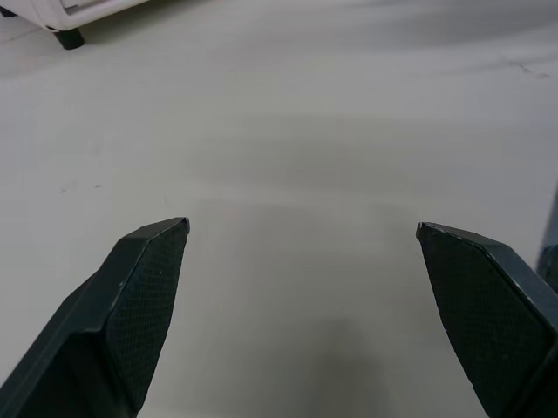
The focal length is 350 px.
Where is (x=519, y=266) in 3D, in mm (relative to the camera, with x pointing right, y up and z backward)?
(47, -11, -67)

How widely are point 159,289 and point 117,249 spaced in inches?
0.50

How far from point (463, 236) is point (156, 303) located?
7.2 cm

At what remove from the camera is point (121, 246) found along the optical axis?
0.073 meters

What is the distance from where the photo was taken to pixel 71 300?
6.2 centimetres

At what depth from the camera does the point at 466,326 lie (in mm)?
75

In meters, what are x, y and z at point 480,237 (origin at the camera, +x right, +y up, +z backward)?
(0.047, -0.006, -0.079)

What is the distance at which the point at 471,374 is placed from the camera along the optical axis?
0.073m

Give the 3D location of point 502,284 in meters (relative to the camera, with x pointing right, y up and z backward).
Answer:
(0.043, -0.014, -0.065)

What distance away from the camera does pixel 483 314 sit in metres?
0.070

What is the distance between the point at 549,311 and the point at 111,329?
0.075 m

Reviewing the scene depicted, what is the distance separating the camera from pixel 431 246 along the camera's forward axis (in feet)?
0.310

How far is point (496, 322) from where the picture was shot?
0.066 m

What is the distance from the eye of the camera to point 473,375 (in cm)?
7.2

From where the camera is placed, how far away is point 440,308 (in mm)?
87
